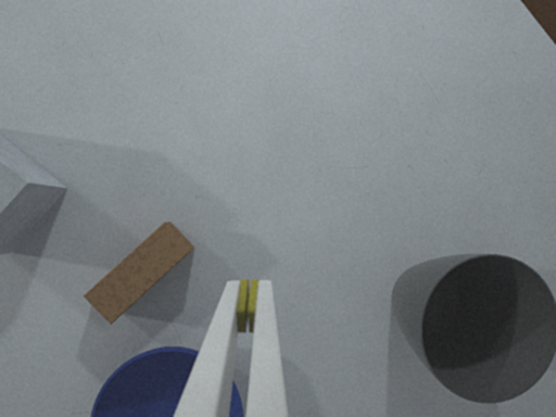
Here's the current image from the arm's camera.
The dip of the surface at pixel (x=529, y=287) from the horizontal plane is 84 deg.
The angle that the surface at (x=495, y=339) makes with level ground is 78 deg.
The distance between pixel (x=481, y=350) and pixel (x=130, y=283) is 26.9 cm.
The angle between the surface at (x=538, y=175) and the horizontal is 0 deg.
